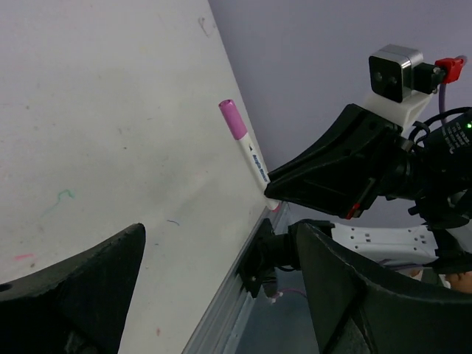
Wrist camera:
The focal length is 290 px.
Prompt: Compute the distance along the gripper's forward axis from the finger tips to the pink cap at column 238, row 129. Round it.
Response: 9 centimetres.

